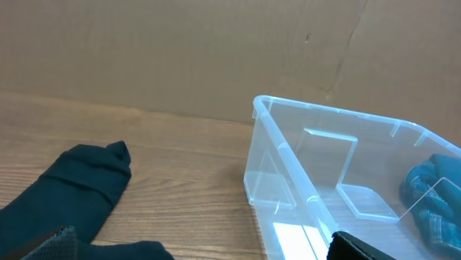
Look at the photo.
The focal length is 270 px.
Input: Lateral offset direction of the black cloth at (71,198) relative to the TCP: left or right?
Output: left
Input: Give the depth of the black cloth at (71,198) relative to the camera.
Output: around 0.282m
